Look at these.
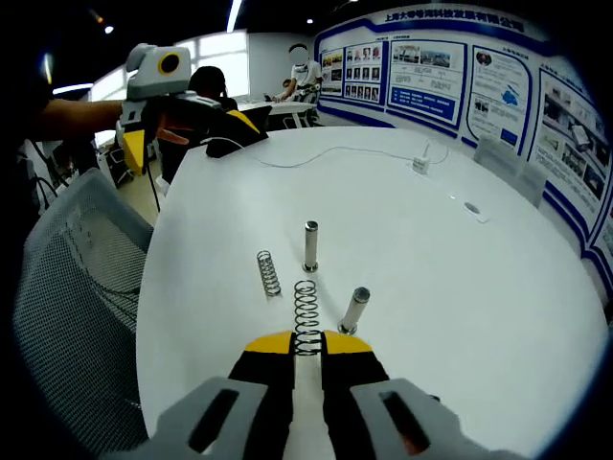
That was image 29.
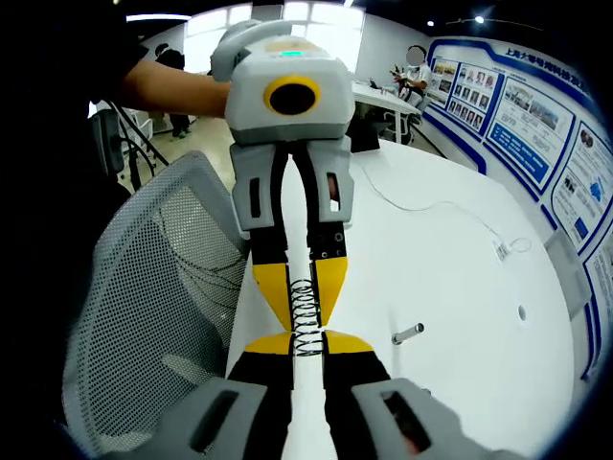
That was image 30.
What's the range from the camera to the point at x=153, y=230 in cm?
18.1 cm
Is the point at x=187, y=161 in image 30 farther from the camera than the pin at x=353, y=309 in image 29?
yes
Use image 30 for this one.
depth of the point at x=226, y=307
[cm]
27.4 cm
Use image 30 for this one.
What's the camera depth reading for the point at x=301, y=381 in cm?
18.9 cm
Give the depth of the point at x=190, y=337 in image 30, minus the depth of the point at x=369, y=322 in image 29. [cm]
3.6 cm
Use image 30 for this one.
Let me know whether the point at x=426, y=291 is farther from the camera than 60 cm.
no
